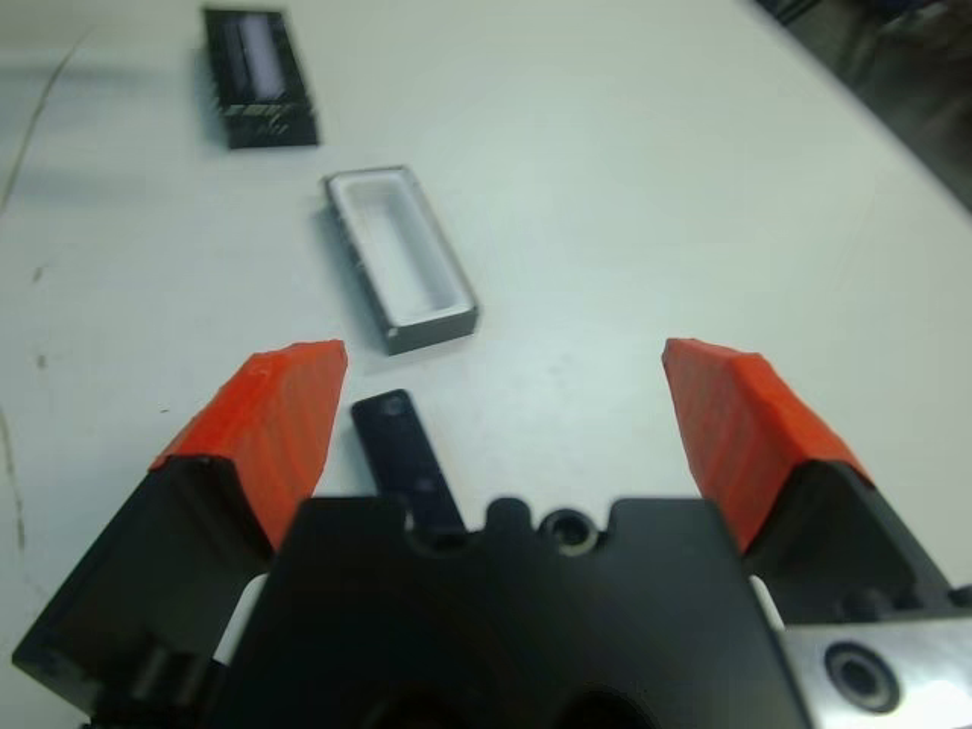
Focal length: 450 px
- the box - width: 4.8 centimeters
